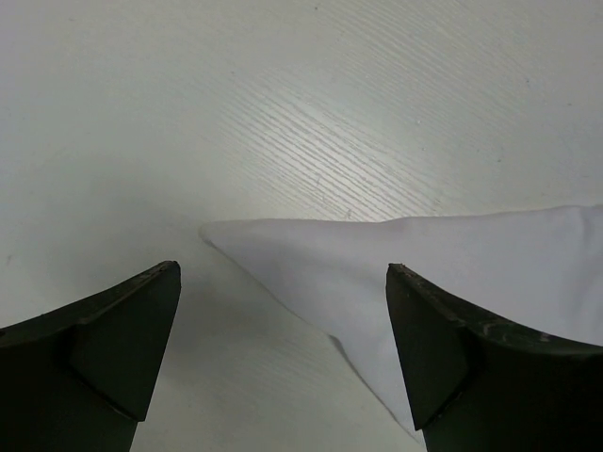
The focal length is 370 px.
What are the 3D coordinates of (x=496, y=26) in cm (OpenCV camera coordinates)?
(14.5, -14.6, 26.3)

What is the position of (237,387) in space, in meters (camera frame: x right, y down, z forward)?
(-0.041, 0.115, 0.269)

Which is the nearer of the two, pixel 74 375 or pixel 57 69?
pixel 74 375

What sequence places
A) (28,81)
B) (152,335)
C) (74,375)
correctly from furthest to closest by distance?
(28,81)
(152,335)
(74,375)

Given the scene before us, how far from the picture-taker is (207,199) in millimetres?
258

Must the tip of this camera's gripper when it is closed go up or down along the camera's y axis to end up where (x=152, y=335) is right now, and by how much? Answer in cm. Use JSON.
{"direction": "down", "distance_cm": 1.9}

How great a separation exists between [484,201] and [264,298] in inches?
6.98

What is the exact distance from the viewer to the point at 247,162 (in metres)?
0.258

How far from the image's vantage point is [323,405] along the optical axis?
0.900 ft

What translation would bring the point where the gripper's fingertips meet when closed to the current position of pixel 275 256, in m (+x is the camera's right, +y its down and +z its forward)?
(-0.008, 0.003, 0.115)

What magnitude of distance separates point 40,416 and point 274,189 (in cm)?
20.3

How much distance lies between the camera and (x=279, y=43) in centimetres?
25.4

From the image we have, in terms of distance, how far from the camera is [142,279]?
121mm

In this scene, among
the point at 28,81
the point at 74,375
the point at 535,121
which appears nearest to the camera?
the point at 74,375

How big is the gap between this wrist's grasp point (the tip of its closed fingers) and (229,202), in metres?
0.122

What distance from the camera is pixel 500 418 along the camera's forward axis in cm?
6.8

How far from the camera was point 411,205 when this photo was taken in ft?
0.881

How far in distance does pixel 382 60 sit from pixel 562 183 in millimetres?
164

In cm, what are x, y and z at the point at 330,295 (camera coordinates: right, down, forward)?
(2.6, 4.8, 26.9)

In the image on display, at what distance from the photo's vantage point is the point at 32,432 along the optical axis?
2.82 inches

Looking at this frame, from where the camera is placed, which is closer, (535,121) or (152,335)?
(152,335)

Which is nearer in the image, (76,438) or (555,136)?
(76,438)

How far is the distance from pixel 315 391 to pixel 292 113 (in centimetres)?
20.2

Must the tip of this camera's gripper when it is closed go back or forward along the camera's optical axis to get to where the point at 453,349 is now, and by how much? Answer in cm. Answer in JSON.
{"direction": "back", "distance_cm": 6.5}

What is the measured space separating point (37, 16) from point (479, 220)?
1.103 ft

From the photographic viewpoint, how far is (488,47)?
264mm

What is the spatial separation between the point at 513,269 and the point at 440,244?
61 millimetres
